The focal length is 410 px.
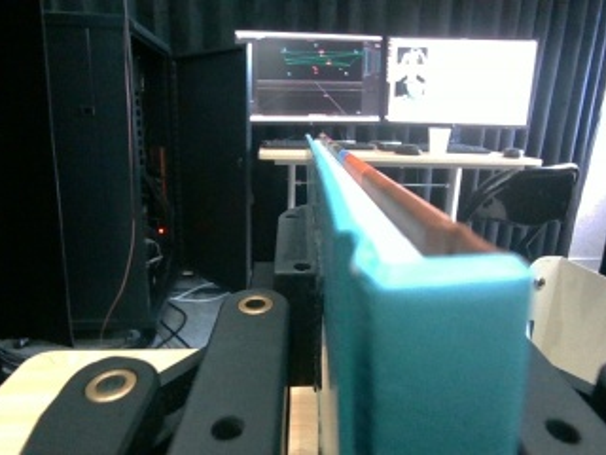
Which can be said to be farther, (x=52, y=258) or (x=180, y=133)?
(x=180, y=133)

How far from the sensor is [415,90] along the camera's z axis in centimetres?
178.5

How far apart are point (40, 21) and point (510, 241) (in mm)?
2276

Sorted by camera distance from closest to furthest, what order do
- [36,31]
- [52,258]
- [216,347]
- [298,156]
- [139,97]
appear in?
[216,347]
[36,31]
[52,258]
[298,156]
[139,97]

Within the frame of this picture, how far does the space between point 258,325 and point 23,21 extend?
52.57 inches

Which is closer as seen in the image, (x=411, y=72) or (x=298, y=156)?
(x=298, y=156)

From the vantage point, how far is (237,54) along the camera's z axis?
1509 mm

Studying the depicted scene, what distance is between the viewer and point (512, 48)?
1745 mm

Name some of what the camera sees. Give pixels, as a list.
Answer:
- teal book (427, 321)

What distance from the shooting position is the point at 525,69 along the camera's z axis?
1.767m

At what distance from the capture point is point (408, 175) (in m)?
2.151

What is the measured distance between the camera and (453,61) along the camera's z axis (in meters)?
1.756

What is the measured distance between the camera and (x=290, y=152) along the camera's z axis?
1491mm

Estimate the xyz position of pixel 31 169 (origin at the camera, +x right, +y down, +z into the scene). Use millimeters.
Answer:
(-767, -163, 1147)

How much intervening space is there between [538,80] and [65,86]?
6.873 ft

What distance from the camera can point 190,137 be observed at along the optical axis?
183.1 cm

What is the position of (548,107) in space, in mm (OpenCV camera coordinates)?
(1241, -609, 2079)

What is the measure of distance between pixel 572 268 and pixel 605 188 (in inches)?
94.33
